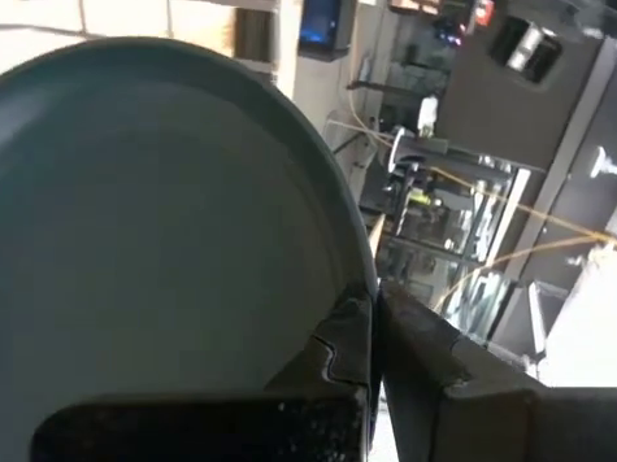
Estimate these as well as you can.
closest between point x=521, y=182 and point x=351, y=218 - Point x=351, y=218.
closest between point x=250, y=351 and point x=561, y=236 - Point x=250, y=351.
closest between point x=521, y=221 and point x=55, y=440 - Point x=55, y=440.
